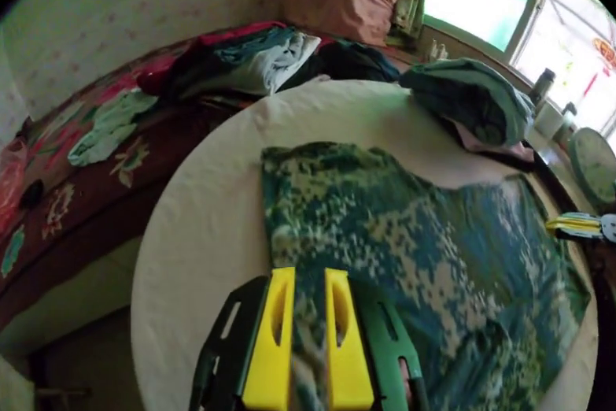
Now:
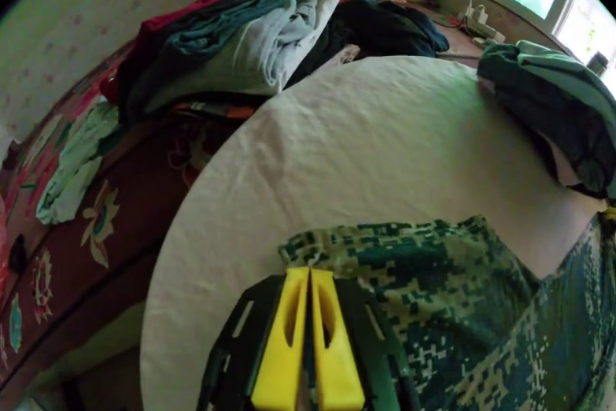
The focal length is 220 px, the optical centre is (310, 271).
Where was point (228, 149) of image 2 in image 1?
[237, 117]
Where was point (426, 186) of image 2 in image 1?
[347, 136]
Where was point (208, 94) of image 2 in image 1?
[226, 91]
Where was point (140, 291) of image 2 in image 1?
[145, 217]
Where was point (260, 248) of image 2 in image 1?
[248, 154]
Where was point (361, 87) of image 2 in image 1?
[320, 95]
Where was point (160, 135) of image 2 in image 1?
[186, 115]
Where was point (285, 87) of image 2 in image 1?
[274, 92]
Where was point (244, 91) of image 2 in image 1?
[249, 92]
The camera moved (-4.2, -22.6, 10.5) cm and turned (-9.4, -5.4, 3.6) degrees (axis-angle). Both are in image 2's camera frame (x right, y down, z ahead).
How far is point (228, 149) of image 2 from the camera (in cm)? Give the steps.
Match in image 1: (237, 117)
Lens distortion: too large to triangulate
Depth ≈ 23.8 cm
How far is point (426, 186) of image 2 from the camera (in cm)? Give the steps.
Match in image 1: (347, 136)
Lens distortion: too large to triangulate
Depth ≈ 21.5 cm
